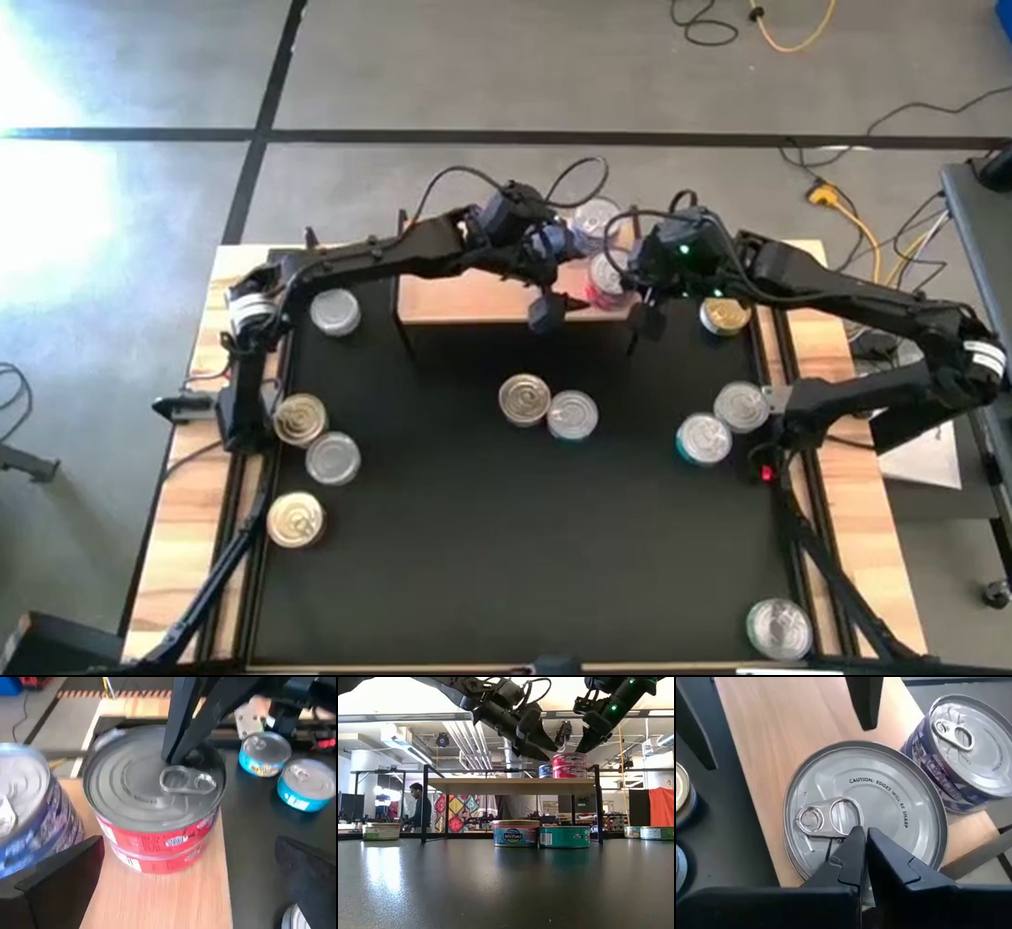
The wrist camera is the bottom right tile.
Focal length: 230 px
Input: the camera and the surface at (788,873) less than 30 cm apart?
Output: yes
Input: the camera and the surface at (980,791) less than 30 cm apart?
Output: yes
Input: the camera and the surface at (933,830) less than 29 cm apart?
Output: yes
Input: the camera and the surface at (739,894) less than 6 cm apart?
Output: yes
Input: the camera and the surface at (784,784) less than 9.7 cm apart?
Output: no
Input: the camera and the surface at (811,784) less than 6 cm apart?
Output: no
